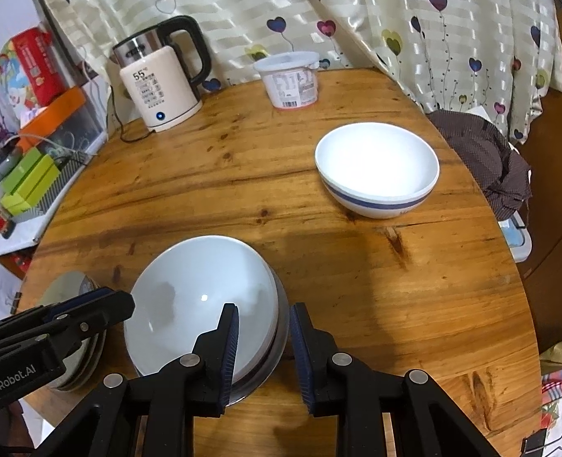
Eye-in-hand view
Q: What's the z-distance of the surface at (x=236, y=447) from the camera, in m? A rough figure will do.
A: 0.13 meters
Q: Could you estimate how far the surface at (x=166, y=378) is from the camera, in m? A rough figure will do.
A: 0.06 meters
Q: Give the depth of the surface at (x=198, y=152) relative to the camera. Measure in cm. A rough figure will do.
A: 39 centimeters
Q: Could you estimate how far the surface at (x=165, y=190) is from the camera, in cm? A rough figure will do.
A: 34 centimeters
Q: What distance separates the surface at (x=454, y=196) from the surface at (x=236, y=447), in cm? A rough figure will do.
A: 31 centimeters
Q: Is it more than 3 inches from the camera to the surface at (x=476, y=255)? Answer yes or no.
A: yes
